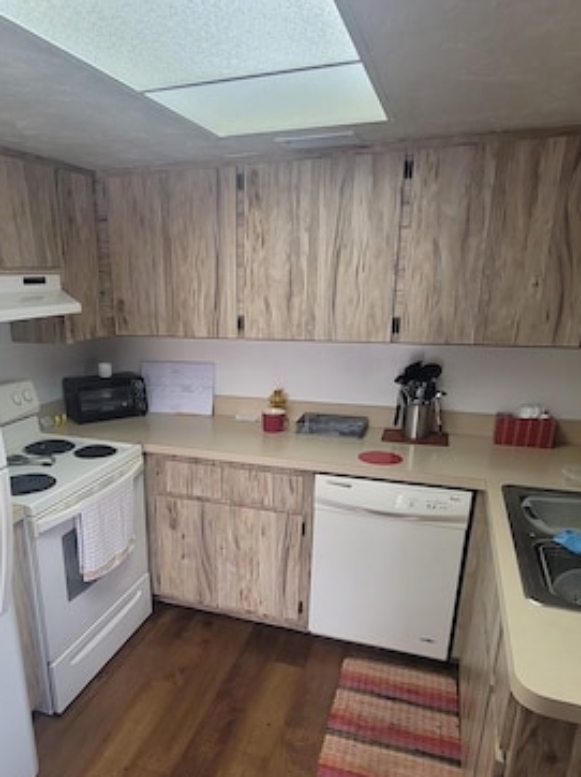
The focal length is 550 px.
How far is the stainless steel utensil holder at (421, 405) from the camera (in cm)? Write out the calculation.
Opposite edges: (419, 359), (418, 442)
Physical size ≈ 37.5 cm
Size in the image = √((419 − 418)² + (442 − 359)²) = 83 px
Distance = focal length × physical size / size in the image = 550 × 37.5 / 83 = 248.5 cm
